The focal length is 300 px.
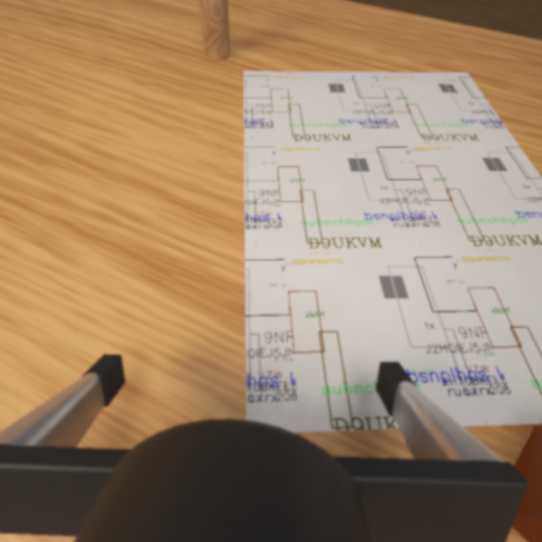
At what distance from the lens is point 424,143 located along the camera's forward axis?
0.238m

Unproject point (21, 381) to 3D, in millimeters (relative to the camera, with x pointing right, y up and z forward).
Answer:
(-115, -51, 132)

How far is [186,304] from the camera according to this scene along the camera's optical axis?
0.157 meters

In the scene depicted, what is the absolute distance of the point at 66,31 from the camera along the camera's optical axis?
31.0 centimetres

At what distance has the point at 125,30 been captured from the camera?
0.316 m

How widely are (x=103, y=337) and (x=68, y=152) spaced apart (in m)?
0.151

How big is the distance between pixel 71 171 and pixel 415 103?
0.908 ft

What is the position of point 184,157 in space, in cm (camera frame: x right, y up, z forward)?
(-6.3, 8.1, 21.7)

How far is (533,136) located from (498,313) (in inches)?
6.90

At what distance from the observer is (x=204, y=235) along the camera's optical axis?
181 millimetres

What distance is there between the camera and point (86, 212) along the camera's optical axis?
0.186 m

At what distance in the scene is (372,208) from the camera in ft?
0.655

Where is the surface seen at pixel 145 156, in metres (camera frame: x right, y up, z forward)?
(-0.091, 0.082, 0.216)

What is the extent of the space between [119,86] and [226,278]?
0.217m

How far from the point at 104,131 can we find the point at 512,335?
29.5cm

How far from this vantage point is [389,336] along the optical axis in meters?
0.153

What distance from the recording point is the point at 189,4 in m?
0.355

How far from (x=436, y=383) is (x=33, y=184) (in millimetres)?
266
